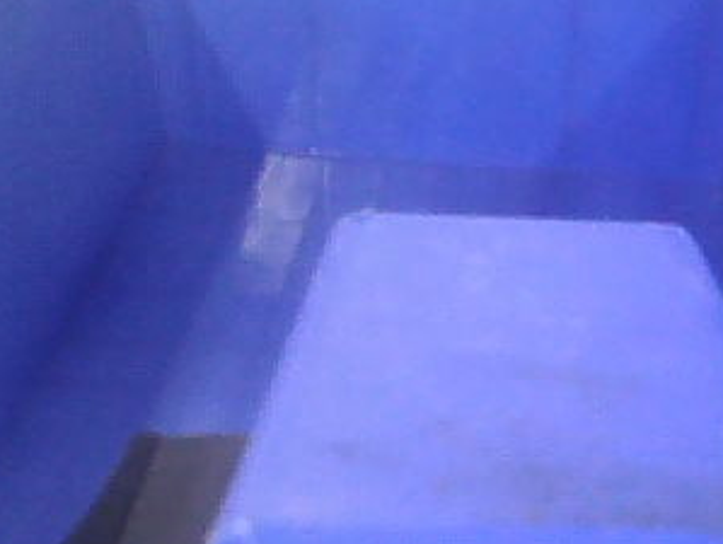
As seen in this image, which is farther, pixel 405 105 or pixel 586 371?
pixel 405 105

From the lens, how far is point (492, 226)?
0.12 meters

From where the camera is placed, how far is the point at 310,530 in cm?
7.6

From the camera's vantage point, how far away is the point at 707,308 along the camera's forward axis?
0.346 feet

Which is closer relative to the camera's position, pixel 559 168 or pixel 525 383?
pixel 525 383

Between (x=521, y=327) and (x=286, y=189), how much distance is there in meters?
0.54

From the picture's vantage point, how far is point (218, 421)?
52.2 centimetres

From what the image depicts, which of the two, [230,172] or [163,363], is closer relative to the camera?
[163,363]

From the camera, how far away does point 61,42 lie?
54.0cm

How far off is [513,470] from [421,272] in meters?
0.04

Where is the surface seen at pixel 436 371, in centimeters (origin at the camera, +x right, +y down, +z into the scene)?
(0.6, 0.8, 9.4)

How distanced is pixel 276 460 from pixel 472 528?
0.049ft

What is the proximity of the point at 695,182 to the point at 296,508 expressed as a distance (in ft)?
1.89

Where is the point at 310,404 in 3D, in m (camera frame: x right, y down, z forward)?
(-0.004, 0.010, 0.090)

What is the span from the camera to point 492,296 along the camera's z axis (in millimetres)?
107

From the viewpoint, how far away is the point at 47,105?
20.92 inches

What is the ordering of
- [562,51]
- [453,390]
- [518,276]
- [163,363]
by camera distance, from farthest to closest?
1. [562,51]
2. [163,363]
3. [518,276]
4. [453,390]

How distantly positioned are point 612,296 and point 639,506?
0.03 meters

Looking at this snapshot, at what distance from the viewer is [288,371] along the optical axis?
98mm

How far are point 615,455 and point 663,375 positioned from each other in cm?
1.3

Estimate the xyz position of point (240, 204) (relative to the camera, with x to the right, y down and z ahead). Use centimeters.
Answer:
(-6.2, -3.5, 62.7)

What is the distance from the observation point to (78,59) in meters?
0.56

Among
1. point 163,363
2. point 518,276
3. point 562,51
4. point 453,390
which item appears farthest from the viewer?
point 562,51
